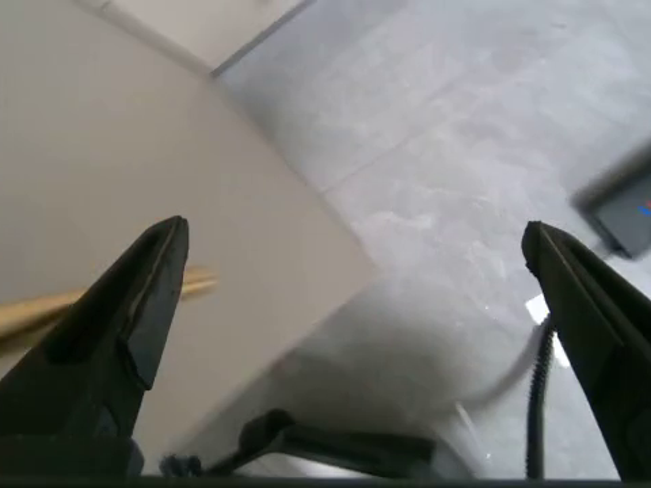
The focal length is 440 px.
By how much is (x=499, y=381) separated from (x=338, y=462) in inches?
12.80

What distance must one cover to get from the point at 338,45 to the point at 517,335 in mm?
546

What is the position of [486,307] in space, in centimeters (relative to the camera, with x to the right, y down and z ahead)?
(25.6, 10.1, 70.3)

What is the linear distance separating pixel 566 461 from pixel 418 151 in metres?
0.55

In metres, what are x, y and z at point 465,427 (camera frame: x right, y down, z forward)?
(0.235, 0.308, 0.737)

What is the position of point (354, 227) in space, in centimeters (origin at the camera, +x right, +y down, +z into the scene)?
(4.9, -2.7, 73.3)

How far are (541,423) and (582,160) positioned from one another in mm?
417

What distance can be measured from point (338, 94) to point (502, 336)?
471 millimetres

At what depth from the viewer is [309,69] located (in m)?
0.73

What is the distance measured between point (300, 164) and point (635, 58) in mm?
505

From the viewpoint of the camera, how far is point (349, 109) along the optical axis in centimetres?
71.5

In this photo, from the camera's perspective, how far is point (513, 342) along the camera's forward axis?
703mm

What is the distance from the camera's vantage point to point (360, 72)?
0.71 metres

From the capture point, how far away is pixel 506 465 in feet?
2.39

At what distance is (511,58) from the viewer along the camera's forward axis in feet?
2.12

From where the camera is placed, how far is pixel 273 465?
1.812ft

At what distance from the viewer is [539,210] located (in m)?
0.66

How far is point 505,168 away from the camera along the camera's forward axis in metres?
0.66
